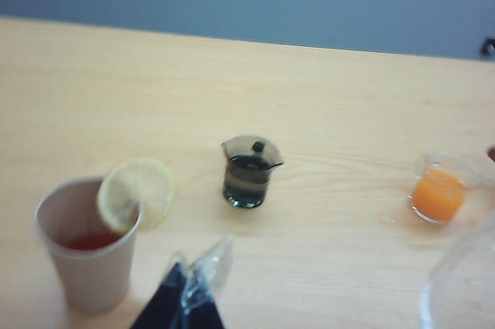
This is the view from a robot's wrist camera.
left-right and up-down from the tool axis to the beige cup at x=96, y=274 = left: 83 mm / down: 154 mm
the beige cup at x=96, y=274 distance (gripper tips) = 218 mm
